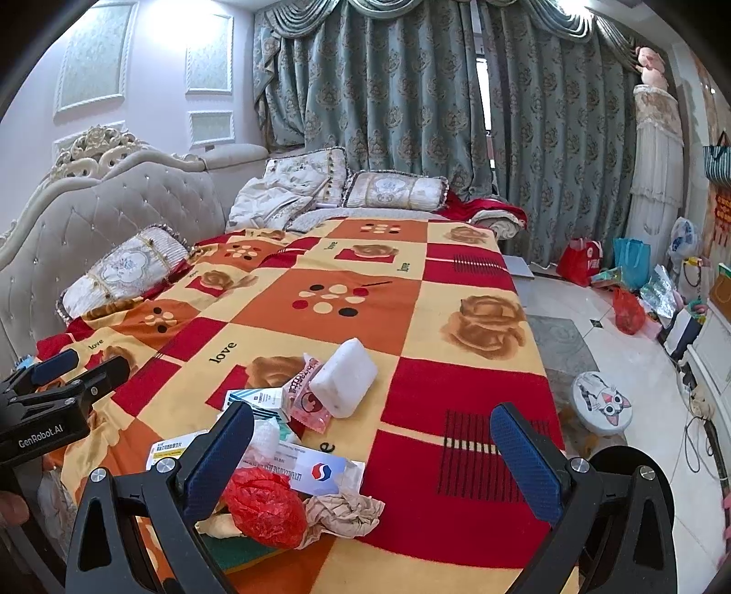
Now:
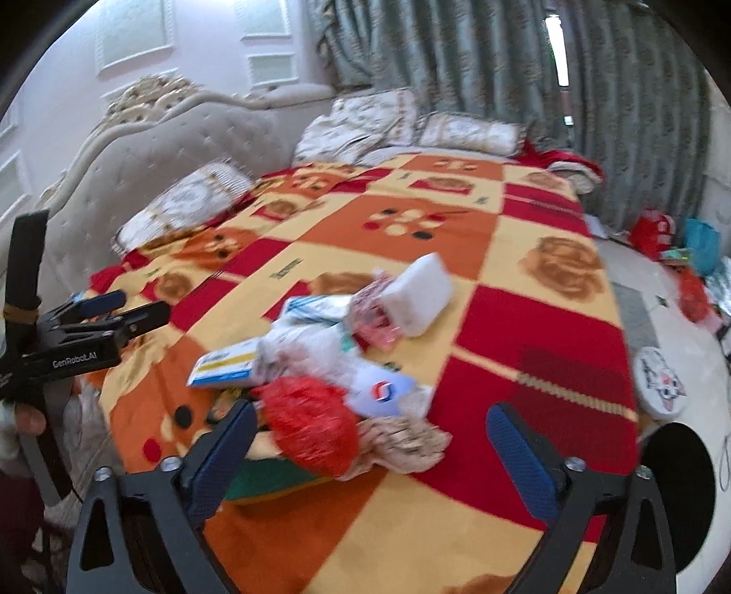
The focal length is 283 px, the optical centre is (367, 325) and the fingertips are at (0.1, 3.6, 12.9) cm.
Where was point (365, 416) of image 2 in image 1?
[309, 495]
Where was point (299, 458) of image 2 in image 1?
[258, 537]
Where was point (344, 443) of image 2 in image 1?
[293, 523]
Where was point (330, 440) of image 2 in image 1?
[281, 522]
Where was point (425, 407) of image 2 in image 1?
[359, 482]
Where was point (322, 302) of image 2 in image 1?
[260, 394]
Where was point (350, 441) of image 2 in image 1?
[298, 520]
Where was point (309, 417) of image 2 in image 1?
[261, 503]
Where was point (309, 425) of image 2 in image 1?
[262, 511]
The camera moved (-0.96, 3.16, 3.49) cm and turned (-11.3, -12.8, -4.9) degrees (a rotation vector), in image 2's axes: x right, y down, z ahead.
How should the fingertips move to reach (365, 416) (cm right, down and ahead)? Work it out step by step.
Match in image 1: (309, 495)
Lens distortion: too large to triangulate
Depth ≈ 22.0 cm
Right of the camera ≈ -0.2 cm
Down from the camera ≈ 7.4 cm
Offset = (right, down, depth) - fingertips = (-0.2, 7.4, 22.0) - (0.1, 3.6, 12.9) = (-0.3, 3.8, 9.1) cm
Is that point where the fingertips would close? no
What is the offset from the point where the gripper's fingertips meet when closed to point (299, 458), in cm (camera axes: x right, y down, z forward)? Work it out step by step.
Match in image 1: (258, 537)
Lens distortion: too large to triangulate
Depth ≈ 14.5 cm
Right of the camera ≈ -3.9 cm
Down from the camera ≈ 7.6 cm
Offset = (right, down, depth) - fingertips = (-3.9, 7.6, 14.5) - (0.1, 3.6, 12.9) = (-4.0, 4.0, 1.6) cm
Is that point where the fingertips would close? no
